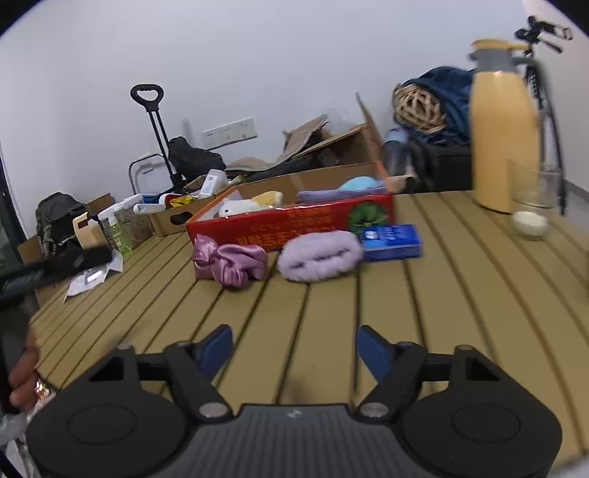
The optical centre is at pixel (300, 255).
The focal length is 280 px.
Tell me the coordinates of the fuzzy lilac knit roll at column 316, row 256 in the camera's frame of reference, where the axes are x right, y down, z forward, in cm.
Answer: (2.3, -1.1, 32.1)
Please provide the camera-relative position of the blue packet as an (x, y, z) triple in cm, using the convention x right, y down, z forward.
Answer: (12.4, -3.0, 31.9)
